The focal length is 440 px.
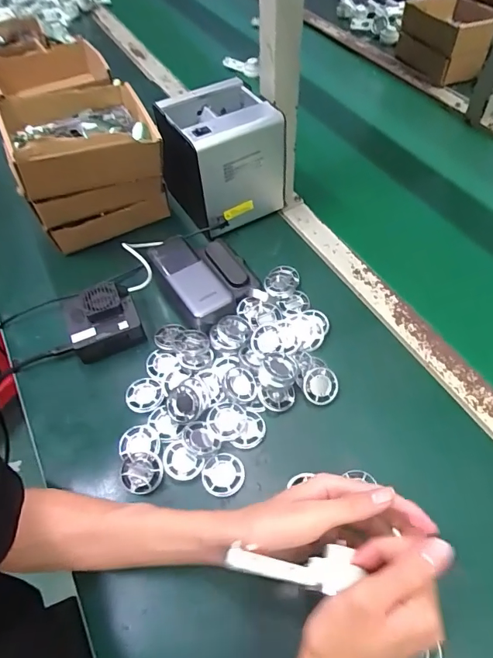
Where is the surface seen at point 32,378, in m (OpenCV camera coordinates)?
(-0.239, 0.055, 0.504)

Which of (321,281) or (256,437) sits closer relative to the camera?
(256,437)

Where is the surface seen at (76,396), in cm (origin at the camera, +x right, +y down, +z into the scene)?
(-18.5, 7.4, 49.1)

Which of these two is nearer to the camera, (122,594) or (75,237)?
(122,594)

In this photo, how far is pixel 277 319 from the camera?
497 mm

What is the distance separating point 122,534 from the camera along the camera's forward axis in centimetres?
34.5

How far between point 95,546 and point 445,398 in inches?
14.34

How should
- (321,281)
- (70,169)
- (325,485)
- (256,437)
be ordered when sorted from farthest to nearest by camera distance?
1. (321,281)
2. (70,169)
3. (256,437)
4. (325,485)

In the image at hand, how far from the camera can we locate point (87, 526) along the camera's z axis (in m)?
0.352

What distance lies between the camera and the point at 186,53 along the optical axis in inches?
44.41

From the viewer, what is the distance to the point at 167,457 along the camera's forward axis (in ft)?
1.426

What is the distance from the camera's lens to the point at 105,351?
1.646 ft

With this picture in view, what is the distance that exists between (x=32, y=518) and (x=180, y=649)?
0.518 feet

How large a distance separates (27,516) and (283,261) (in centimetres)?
39.5

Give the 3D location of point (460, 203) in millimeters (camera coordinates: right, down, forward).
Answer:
(332, -194, 667)

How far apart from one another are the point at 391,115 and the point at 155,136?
1.673 feet

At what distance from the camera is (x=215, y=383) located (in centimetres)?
46.4

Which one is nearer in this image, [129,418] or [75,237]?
[129,418]

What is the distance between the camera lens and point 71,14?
3.351ft

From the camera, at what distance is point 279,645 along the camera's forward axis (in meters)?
0.366

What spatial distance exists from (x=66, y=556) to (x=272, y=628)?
179mm

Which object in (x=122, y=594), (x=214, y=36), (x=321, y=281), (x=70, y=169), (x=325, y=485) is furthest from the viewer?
(x=214, y=36)

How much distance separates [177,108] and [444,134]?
49.1cm
